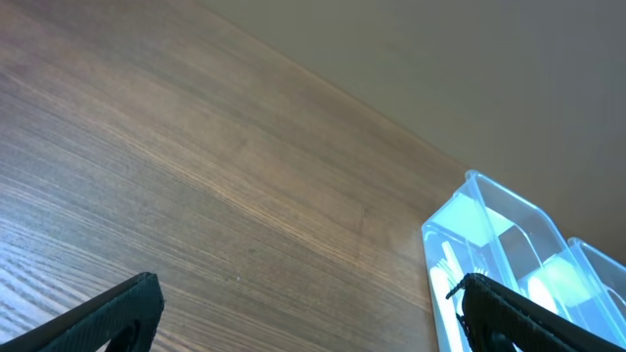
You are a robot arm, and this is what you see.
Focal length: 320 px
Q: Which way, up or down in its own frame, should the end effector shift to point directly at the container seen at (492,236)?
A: Down.
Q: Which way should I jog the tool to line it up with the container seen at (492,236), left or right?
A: Right.
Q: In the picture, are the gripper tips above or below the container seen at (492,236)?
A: Below.
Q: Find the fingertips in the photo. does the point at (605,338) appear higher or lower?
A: Lower.
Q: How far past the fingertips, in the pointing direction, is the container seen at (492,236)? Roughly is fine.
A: ~0.17 m.
